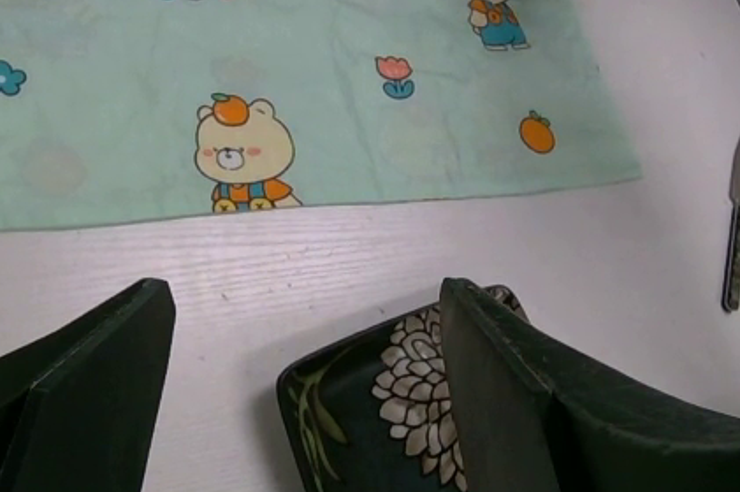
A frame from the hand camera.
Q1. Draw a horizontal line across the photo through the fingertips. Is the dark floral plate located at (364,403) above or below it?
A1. below

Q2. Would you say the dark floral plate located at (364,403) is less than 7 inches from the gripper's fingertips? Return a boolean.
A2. false

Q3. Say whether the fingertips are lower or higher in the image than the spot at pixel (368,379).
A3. higher

